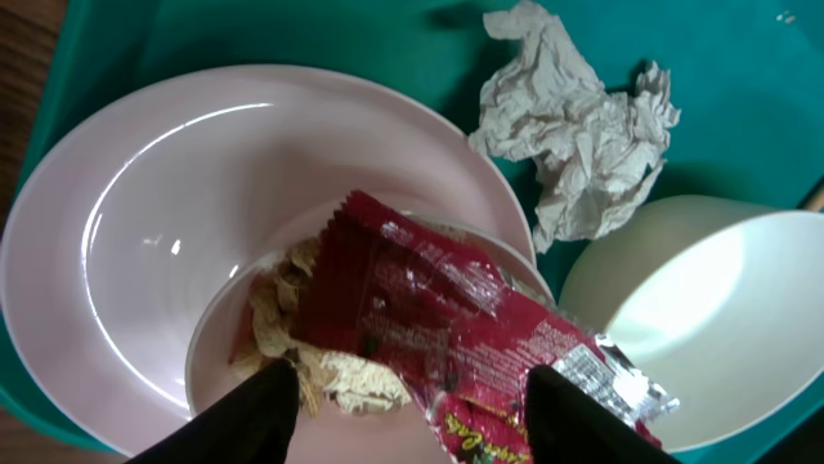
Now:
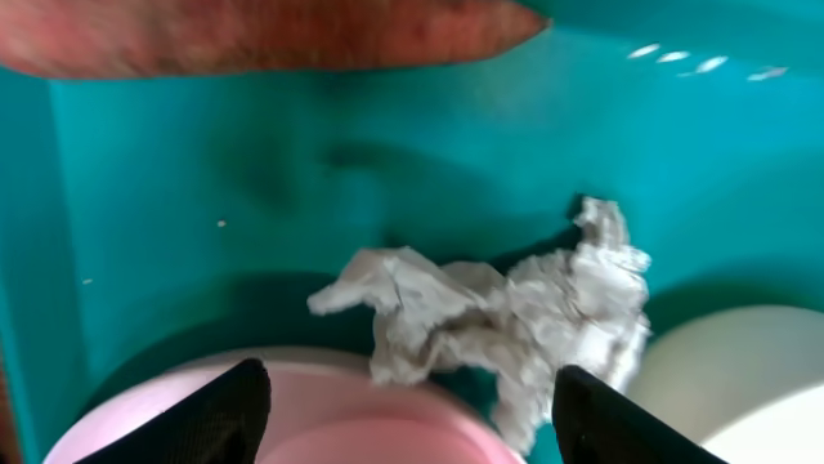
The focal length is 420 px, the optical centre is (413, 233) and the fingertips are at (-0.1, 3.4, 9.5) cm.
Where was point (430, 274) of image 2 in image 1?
[570, 44]
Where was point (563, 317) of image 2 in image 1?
[623, 134]
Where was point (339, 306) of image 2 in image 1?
[507, 30]
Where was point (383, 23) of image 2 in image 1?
out of view
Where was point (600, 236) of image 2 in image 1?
[655, 90]
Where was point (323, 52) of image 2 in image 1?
out of view
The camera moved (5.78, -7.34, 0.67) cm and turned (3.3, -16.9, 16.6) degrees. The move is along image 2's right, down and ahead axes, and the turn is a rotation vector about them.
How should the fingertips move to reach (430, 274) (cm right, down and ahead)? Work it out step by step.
In image 1: (570, 44)
Lens distortion: small
Corrected for the turn = (570, 44) rotated by (-3.3, 16.9, -16.6) degrees = (654, -13)
Parallax in y = -13 − 274 = -287 px
Pixels from centre = -13 − 233 = -246 px
Depth = (focal length × move down − pixels from centre × move ahead) / parallax = (420 × (-7.34) − (-246) × 0.67) / (-287) = (-3082.8 − (-164.82)) / (-287) = -2917.98 / (-287) = 10.2 cm
Right of the camera = (x − centre x) × depth / focal length = (430 − 413) × 10.2 / 420 = 0.4 cm
Down from the camera = (y − centre y) × depth / focal length = (274 − 233) × 10.2 / 420 = 1.0 cm
Offset = (right, down, depth) − fingertips = (0.4, 1.0, 10.2) − (-0.1, 3.4, 9.5) = (0.5, -2.4, 0.7) cm
Would closing now pinch that exact spot? no
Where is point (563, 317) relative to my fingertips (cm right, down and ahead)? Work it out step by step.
In image 1: (623, 134)
Lens distortion: small
Corrected for the turn = (623, 134) rotated by (-3.3, 16.9, -16.6) degrees = (757, 55)
Parallax in y = 55 − 317 = -262 px
Pixels from centre = 55 − 233 = -178 px
Depth = (focal length × move down − pixels from centre × move ahead) / parallax = (420 × (-7.34) − (-178) × 0.67) / (-262) = (-3082.8 − (-119.26)) / (-262) = -2963.54 / (-262) = 11.3 cm
Right of the camera = (x − centre x) × depth / focal length = (563 − 413) × 11.3 / 420 = 4.0 cm
Down from the camera = (y − centre y) × depth / focal length = (317 − 233) × 11.3 / 420 = 2.3 cm
Offset = (right, down, depth) − fingertips = (4.0, 2.3, 11.3) − (-0.1, 3.4, 9.5) = (4.1, -1.1, 1.8) cm
Would closing now pinch that exact spot? no
